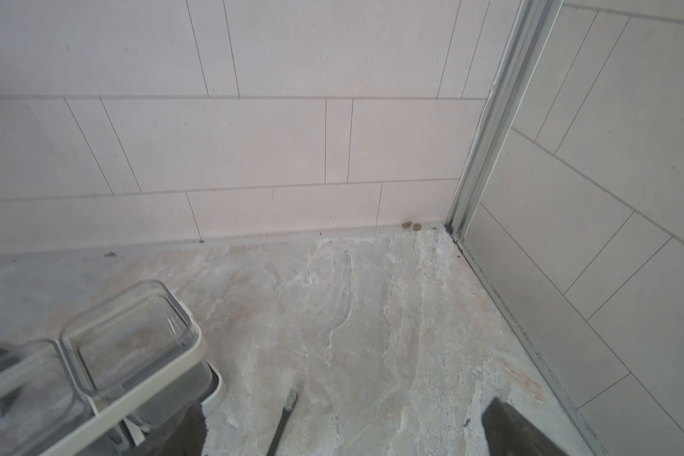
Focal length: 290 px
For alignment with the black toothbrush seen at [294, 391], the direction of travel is left.
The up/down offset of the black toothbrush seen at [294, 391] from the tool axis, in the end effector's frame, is 17.4 cm down.
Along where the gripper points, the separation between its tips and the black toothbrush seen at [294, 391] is 15.0 cm.
